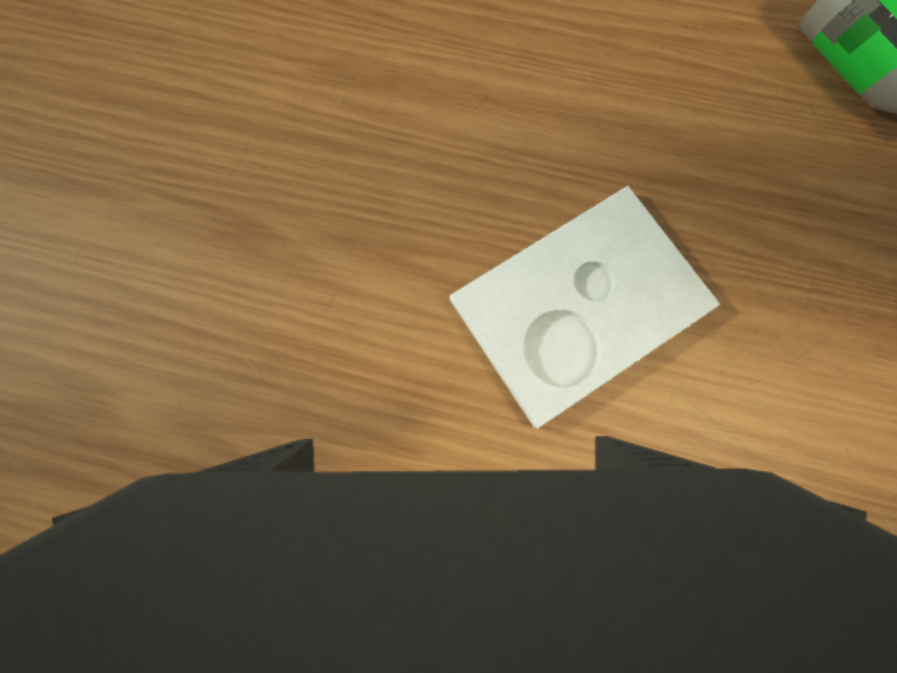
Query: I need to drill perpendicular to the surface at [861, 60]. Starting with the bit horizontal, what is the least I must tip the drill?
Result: Roughly 4 degrees
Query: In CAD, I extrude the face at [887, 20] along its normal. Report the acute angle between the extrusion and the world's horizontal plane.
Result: Roughly 41 degrees
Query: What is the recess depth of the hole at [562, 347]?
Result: Roughly 0.6 cm
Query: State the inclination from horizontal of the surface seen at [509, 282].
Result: Roughly 0 degrees
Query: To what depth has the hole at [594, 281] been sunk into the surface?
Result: Roughly 0.5 cm
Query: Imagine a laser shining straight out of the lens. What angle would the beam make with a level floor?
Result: Roughly 80 degrees
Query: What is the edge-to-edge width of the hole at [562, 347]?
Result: Roughly 4.5 cm
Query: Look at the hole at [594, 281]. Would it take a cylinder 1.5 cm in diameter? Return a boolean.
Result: True
